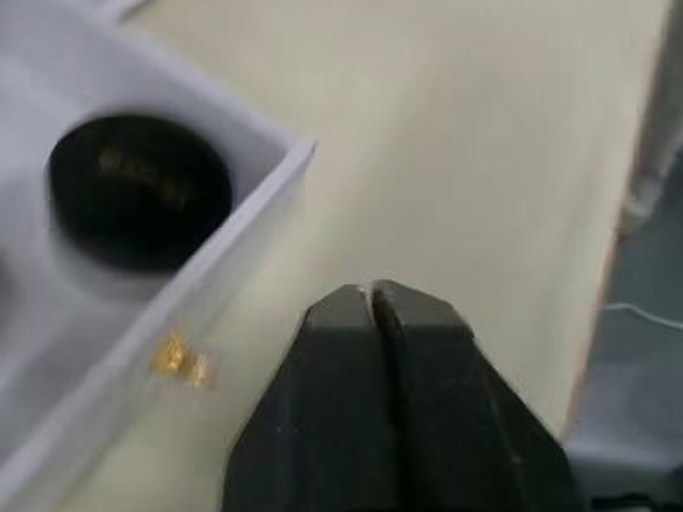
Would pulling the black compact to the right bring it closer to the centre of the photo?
yes
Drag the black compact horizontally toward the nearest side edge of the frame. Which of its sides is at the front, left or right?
left
